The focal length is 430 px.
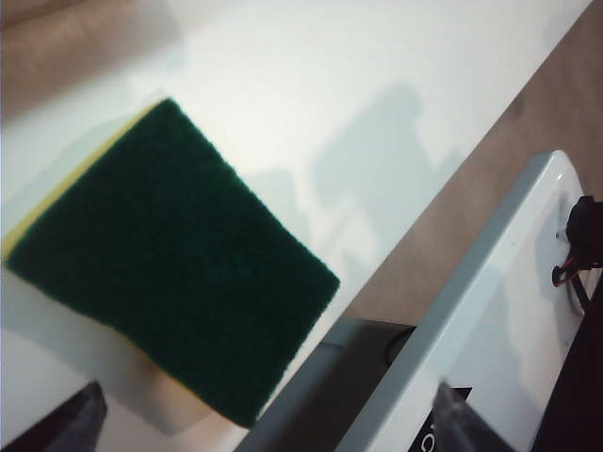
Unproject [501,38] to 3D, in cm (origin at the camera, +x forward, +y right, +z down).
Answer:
(32.5, 14.5, -14.3)

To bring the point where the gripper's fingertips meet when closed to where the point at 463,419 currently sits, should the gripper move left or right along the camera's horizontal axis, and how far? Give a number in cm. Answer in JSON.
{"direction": "right", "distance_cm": 3.9}

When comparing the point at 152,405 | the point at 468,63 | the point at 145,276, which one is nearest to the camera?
the point at 145,276

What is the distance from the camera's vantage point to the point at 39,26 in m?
0.139

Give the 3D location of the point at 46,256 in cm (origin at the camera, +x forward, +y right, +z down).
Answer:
(11.5, -7.0, 0.8)

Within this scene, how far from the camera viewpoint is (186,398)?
0.172m

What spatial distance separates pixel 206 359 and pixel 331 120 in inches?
5.20

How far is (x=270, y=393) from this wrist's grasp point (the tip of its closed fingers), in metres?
0.070

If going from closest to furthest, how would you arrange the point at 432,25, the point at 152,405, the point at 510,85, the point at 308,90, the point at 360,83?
1. the point at 152,405
2. the point at 308,90
3. the point at 360,83
4. the point at 432,25
5. the point at 510,85

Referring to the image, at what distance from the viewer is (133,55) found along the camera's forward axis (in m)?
0.157

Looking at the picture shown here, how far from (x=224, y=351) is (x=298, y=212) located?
0.080 metres

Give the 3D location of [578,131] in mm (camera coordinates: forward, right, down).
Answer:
(2181, 1367, -487)

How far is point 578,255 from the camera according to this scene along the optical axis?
410 mm

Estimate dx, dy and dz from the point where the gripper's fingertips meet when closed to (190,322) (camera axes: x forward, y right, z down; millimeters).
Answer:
(47, -30, -6)

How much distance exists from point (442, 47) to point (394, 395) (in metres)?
0.227

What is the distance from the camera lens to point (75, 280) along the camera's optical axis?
12.0 cm

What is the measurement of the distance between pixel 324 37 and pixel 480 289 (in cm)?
22.0

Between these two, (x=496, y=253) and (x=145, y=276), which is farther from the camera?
(x=496, y=253)

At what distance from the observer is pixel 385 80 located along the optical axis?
0.244 metres

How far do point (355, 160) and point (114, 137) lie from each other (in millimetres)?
121

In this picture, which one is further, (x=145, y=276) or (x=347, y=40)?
(x=347, y=40)

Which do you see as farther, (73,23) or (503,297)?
(503,297)

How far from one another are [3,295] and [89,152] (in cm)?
5.3

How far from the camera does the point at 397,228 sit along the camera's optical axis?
25.2 cm

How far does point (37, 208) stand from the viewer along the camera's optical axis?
0.139 m

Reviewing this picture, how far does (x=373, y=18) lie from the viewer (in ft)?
0.778

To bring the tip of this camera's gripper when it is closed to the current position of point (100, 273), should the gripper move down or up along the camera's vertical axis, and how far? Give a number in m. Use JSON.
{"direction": "up", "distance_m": 0.025}
